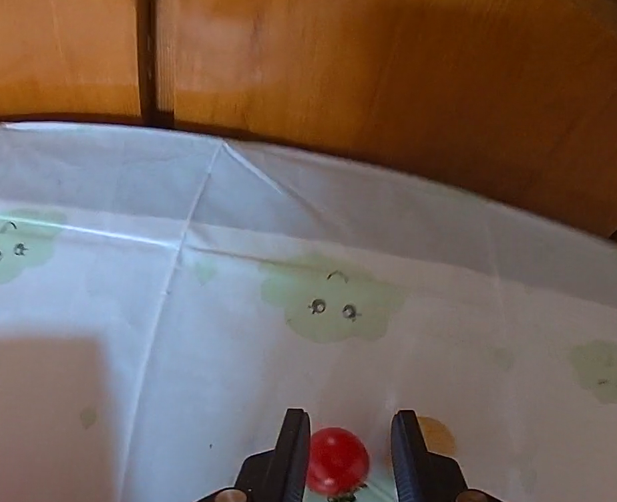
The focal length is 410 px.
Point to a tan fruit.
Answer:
[435,434]

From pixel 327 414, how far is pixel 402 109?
7.06 inches

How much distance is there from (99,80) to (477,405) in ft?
0.95

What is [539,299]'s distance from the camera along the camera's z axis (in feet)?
0.70

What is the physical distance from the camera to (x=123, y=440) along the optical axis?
13.1 cm

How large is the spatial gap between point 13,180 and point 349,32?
20.3cm

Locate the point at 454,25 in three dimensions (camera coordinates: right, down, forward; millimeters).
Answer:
(74, -125, 188)

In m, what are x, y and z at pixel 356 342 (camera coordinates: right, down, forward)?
(0.021, 0.040, 0.174)

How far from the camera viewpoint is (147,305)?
0.542 ft

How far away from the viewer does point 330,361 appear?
167 millimetres

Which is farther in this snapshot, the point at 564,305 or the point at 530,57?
the point at 564,305

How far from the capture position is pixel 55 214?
182 millimetres

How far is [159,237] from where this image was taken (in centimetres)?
18.6

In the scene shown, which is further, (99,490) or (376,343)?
(376,343)

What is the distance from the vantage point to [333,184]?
0.23 m

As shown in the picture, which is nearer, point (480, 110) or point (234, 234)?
point (234, 234)

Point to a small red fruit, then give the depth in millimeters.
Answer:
(340, 459), 126 millimeters

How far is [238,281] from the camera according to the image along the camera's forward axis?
0.18 m

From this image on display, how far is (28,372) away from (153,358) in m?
0.06
